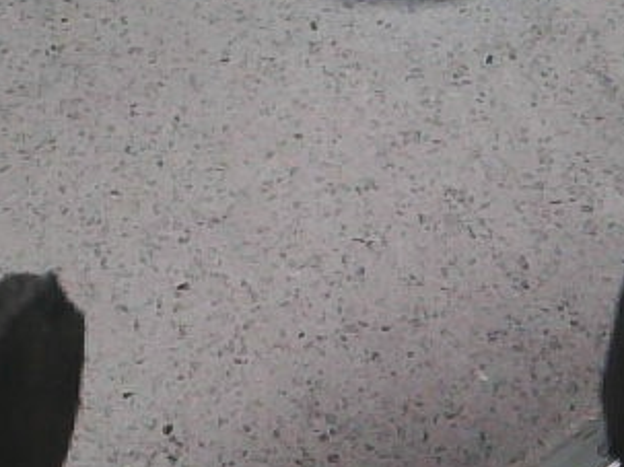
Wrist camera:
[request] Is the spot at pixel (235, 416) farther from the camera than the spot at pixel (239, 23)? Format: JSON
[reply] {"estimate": false}
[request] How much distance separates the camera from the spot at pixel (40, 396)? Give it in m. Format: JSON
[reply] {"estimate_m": 0.107}
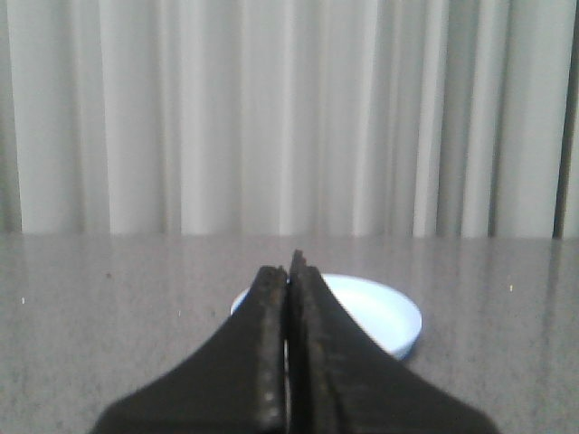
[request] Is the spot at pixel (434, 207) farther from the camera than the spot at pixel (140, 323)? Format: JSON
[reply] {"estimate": true}
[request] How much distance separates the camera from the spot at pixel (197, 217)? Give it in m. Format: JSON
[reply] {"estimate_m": 0.783}
